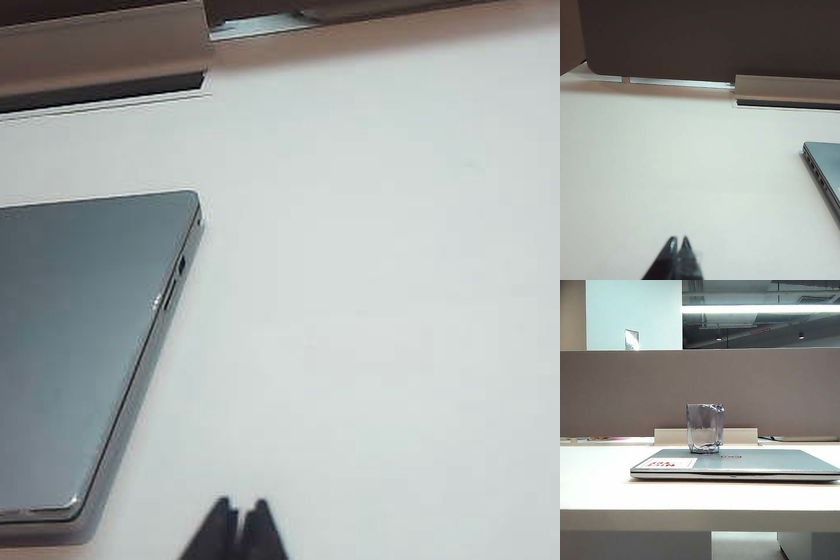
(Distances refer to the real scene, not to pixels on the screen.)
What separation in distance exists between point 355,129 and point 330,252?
0.162 meters

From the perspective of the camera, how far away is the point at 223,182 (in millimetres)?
497

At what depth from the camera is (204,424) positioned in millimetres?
313

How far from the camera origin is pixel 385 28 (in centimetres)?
71.2

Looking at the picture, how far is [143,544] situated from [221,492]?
0.106 ft

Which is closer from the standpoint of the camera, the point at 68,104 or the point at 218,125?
the point at 218,125

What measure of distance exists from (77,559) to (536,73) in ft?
1.552

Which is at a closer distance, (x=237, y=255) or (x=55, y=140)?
(x=237, y=255)

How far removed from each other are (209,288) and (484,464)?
178mm

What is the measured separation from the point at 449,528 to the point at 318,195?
0.820 feet

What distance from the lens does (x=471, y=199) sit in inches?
16.74

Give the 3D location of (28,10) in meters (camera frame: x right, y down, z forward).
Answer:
(-0.255, -0.274, 0.751)

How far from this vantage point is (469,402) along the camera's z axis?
297mm

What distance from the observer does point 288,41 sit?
2.401 feet

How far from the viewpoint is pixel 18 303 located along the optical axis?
0.378 metres

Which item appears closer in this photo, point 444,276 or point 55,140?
point 444,276

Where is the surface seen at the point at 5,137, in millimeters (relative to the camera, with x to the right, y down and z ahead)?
(-231, -121, 631)

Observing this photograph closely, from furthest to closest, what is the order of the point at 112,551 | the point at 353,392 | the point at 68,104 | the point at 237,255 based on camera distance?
1. the point at 68,104
2. the point at 237,255
3. the point at 353,392
4. the point at 112,551

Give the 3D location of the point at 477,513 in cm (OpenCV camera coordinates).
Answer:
(6.8, 8.0, 25.6)

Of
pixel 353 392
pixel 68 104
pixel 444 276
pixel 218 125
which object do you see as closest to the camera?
pixel 353 392

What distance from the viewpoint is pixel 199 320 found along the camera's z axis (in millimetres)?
373

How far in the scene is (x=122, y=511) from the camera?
284 mm

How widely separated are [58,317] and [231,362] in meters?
0.088
